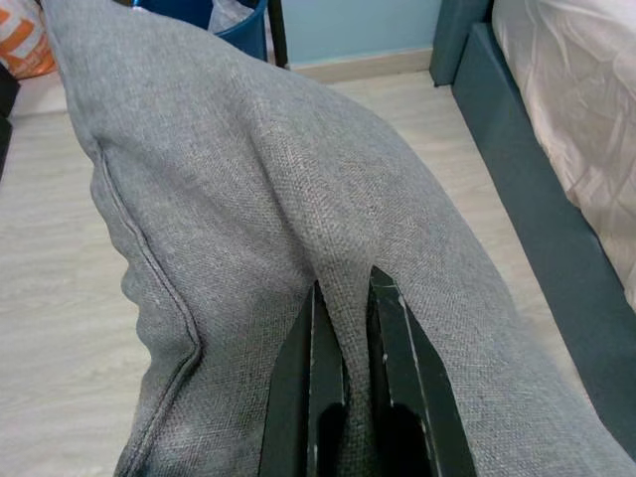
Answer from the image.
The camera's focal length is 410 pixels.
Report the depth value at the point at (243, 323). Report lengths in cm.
11.3 cm.
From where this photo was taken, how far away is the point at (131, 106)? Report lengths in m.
0.150 m.
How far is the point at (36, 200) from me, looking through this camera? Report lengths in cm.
91.9 cm.
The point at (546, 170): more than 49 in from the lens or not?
No.
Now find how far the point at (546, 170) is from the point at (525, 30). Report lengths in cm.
26.4 cm.
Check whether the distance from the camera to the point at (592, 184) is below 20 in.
No.
